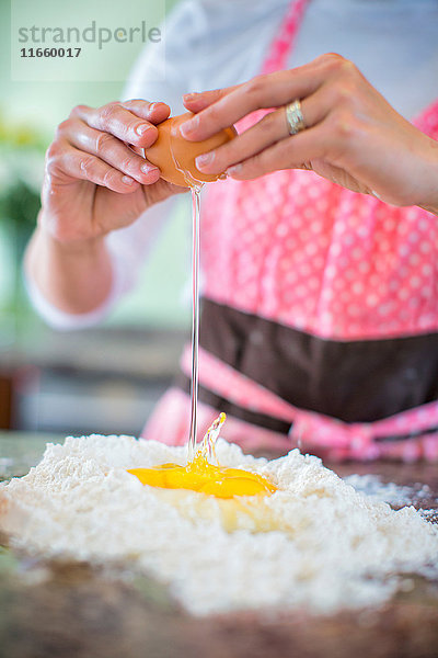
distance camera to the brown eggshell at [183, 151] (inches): 20.7
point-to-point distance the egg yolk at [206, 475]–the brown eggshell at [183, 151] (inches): 6.9
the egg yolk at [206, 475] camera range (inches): 20.6
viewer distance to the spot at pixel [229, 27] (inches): 30.4
